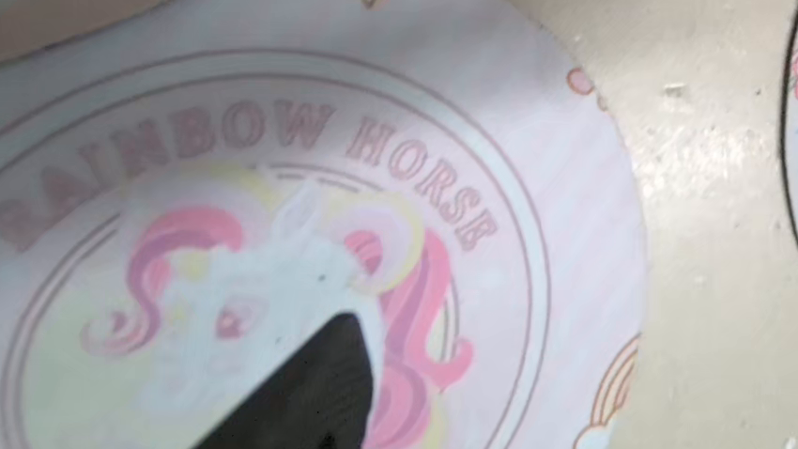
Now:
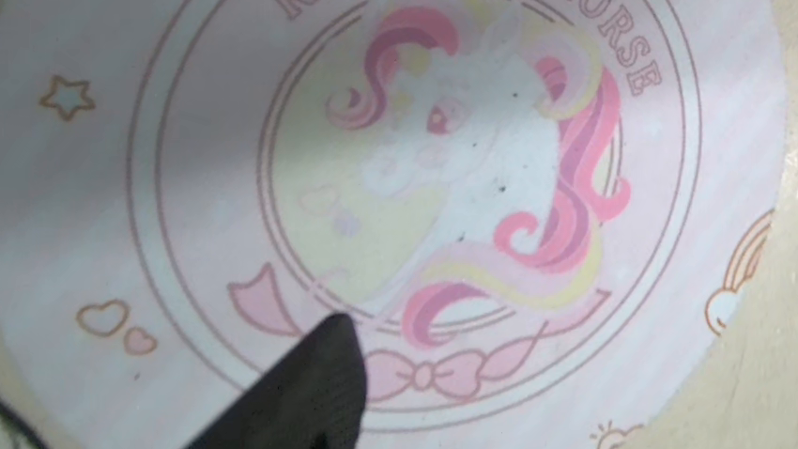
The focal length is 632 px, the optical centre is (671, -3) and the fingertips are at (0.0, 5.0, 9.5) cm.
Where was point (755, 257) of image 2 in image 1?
[624, 385]
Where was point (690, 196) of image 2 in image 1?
[543, 340]
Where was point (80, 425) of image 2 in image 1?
out of view
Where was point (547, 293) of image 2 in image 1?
out of view
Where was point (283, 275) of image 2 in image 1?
out of view
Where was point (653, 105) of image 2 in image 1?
[490, 256]
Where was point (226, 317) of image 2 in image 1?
out of view
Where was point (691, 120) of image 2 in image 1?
[536, 262]
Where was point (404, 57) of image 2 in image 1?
[176, 265]
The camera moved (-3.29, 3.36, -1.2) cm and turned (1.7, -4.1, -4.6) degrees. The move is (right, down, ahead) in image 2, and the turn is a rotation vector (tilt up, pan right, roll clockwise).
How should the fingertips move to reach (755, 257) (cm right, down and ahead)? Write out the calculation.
In image 1: (624, 385)
Lens distortion: small
With the camera's turn undone = (624, 385) rotated by (-1.7, 4.1, 4.6) degrees = (637, 406)
Parallax in y = 406 − 257 = 149 px
Pixels from centre = 406 − (-3) = 409 px
Depth = (focal length × move down − pixels from centre × move ahead) / parallax = (632 × 3.36 − 409 × (-1.2)) / 149 = (2123.52 − (-490.8)) / 149 = 2614.32 / 149 = 17.5 cm
Right of the camera ≈ 2.3 cm
Down from the camera ≈ 6.8 cm
From the fingertips = (right, down, depth) − fingertips = (2.3, 6.8, 17.5) − (0.0, 5.0, 9.5) = (2.3, 1.8, 8.0) cm
Between the fingers? no
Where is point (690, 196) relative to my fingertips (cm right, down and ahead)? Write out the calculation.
In image 1: (543, 340)
Lens distortion: small
With the camera's turn undone = (543, 340) rotated by (-1.7, 4.1, 4.6) degrees = (560, 350)
Parallax in y = 350 − 196 = 154 px
Pixels from centre = 350 − (-3) = 353 px
Depth = (focal length × move down − pixels from centre × move ahead) / parallax = (632 × 3.36 − 353 × (-1.2)) / 154 = (2123.52 − (-423.6)) / 154 = 2547.12 / 154 = 16.5 cm
Right of the camera ≈ 0.5 cm
Down from the camera ≈ 4.9 cm
From the fingertips = (right, down, depth) − fingertips = (0.5, 4.9, 16.5) − (0.0, 5.0, 9.5) = (0.5, -0.1, 7.0) cm
Between the fingers? no
